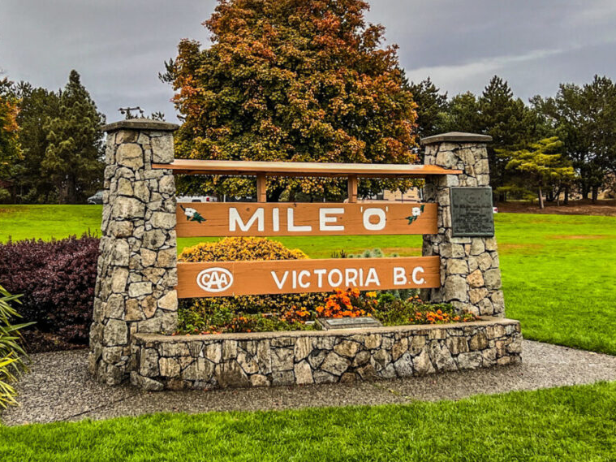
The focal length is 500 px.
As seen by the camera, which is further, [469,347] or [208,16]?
[208,16]

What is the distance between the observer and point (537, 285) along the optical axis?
1106 centimetres

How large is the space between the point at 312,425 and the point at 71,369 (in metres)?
2.94

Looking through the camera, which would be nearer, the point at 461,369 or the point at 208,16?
the point at 461,369

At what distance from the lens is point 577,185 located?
4586 cm

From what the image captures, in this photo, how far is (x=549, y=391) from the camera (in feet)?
15.9

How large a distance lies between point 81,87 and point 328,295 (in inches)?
1541

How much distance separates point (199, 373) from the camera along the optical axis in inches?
188

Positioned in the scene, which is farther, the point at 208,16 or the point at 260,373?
the point at 208,16

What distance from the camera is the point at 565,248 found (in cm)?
1810

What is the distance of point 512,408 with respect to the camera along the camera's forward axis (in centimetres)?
441

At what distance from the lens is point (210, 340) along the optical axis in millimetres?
4792

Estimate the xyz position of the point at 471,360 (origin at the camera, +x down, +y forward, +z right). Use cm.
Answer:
(140, 560, 178)

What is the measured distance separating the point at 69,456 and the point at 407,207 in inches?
172

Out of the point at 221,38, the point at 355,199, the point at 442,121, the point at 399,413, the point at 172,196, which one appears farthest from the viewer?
the point at 442,121

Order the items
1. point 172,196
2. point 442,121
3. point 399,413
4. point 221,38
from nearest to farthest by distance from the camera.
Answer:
point 399,413, point 172,196, point 221,38, point 442,121

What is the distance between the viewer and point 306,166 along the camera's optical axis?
5489mm

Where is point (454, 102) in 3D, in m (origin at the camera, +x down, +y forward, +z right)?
(-12.15, 47.18, 13.73)

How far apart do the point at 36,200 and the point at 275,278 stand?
127 feet

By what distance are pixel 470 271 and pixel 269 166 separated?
2744 millimetres

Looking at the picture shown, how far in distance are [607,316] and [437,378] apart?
4.55 meters

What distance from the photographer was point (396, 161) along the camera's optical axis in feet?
59.1

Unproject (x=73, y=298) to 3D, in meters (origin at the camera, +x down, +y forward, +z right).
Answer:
(0.84, 6.08, -2.94)
